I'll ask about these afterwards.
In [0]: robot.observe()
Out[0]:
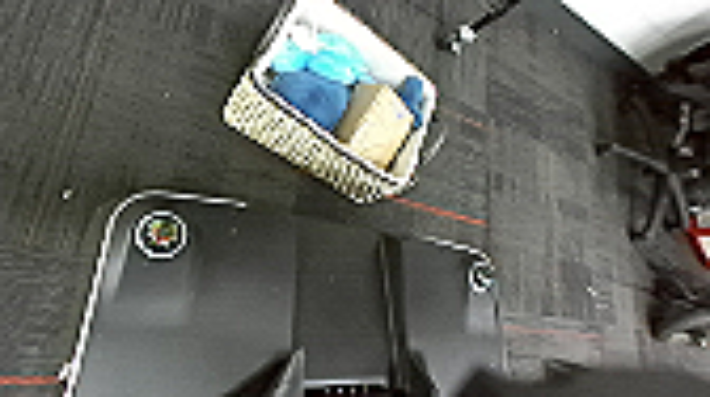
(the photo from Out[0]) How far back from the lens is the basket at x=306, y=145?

0.759 m

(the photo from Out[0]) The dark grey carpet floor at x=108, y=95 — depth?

0.680 m

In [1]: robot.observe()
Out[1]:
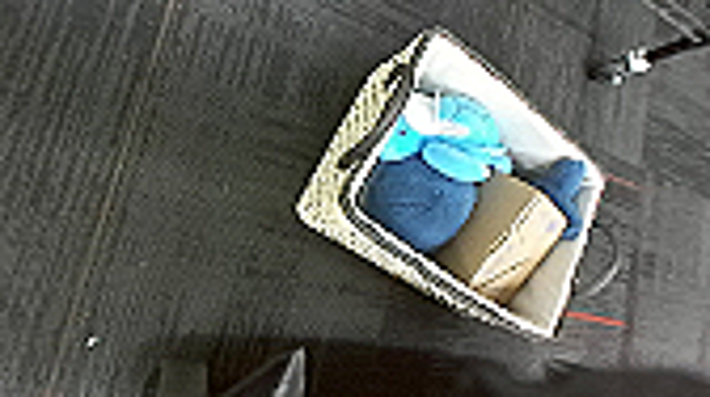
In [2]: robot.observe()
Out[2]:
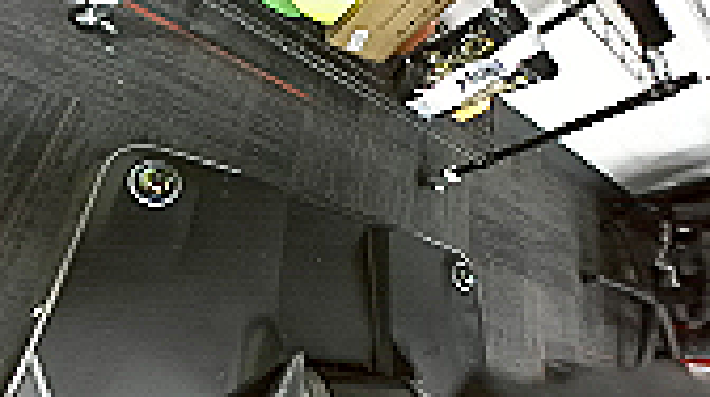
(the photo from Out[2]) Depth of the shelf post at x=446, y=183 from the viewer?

1.094 m

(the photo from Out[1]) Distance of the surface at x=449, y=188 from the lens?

0.503 m

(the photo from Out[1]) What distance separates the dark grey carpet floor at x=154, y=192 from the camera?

0.503 m

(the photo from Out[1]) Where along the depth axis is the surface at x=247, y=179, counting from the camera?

0.553 m

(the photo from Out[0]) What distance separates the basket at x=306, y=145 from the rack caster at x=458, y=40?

0.691 m

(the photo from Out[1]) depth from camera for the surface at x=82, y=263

0.468 m

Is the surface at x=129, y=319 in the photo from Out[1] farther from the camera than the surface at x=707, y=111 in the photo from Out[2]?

No

